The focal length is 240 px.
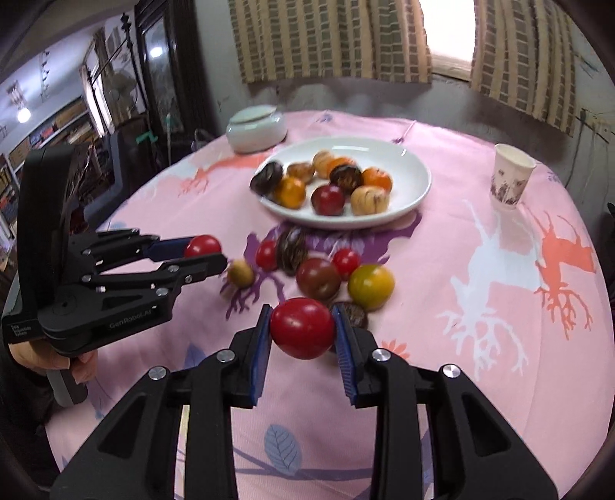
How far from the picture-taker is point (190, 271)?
148 millimetres

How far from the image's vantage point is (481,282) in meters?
0.194

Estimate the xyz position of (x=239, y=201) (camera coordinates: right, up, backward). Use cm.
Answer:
(-9.9, 7.5, -34.4)

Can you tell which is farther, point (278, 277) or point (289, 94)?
point (289, 94)

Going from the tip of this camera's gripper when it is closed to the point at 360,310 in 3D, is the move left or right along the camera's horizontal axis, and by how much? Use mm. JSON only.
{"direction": "right", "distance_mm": 43}

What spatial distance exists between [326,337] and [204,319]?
0.162 metres

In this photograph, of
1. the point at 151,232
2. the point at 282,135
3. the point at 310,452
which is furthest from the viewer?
the point at 282,135

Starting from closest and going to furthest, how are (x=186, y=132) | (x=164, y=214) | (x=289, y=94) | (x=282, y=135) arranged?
(x=164, y=214), (x=282, y=135), (x=289, y=94), (x=186, y=132)

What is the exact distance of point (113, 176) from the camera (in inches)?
65.61

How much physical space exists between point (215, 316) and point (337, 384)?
133 mm

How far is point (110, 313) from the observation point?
84 mm

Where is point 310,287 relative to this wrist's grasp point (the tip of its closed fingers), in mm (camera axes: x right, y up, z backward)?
(4, 6, -67)

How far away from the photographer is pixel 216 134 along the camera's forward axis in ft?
4.614

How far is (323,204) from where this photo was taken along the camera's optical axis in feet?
0.858

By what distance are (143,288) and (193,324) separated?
0.368ft

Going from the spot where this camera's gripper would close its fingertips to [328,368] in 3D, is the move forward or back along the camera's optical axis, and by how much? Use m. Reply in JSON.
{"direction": "forward", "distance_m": 0.041}

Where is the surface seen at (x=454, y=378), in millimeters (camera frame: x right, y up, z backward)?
(47, -40, -56)

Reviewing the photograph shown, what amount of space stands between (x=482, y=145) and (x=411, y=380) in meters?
0.564

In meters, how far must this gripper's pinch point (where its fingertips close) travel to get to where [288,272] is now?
0.102

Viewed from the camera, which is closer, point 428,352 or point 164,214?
point 428,352

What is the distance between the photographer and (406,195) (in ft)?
0.964

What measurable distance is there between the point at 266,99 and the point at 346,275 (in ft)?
4.103

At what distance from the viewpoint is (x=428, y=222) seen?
10.43 inches

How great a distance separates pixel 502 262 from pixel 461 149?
0.300m

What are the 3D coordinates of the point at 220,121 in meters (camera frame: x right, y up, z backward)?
(-0.563, 0.869, -1.348)

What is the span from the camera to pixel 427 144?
15.70 inches

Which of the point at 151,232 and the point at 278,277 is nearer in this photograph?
the point at 278,277
